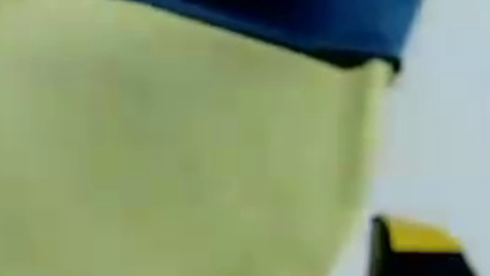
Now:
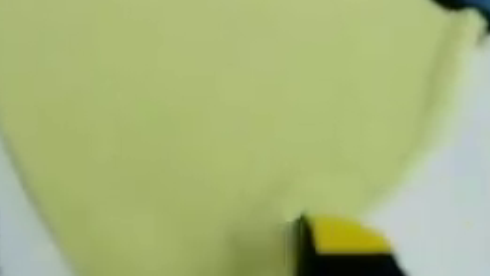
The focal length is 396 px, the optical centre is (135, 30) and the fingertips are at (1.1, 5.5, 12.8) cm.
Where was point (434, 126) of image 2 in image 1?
[362, 184]
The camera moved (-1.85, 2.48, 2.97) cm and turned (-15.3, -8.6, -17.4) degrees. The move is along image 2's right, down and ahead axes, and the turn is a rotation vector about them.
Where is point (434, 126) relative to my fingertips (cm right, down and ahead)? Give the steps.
Same point in image 1: (362, 184)
Lens distortion: too large to triangulate
Depth ~ 13.7 cm
Right of the camera ~ 13.5 cm
Down from the camera ~ 4.3 cm
From the fingertips = (right, down, depth) - fingertips = (13.5, 4.3, 13.7) - (1.1, 5.5, 12.8) = (12.4, -1.2, 0.9) cm
Between the fingers? no
